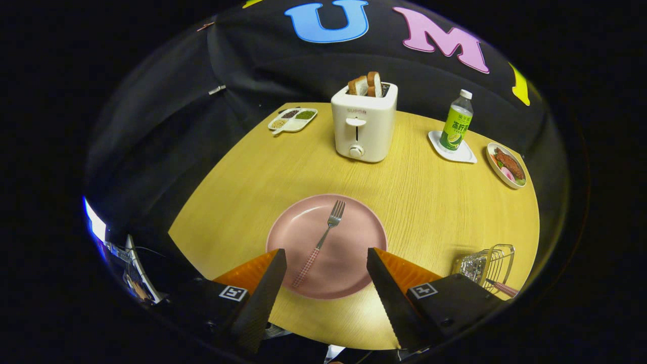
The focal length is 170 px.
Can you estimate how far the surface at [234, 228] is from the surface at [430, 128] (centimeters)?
~66.3 cm.
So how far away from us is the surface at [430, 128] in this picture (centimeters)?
~45.5 cm.
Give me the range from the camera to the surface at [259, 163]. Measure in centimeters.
~42.7 cm.
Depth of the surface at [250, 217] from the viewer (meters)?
~0.317 m.
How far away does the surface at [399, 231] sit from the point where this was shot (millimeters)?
~263 mm.
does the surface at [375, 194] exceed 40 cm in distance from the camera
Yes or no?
No.
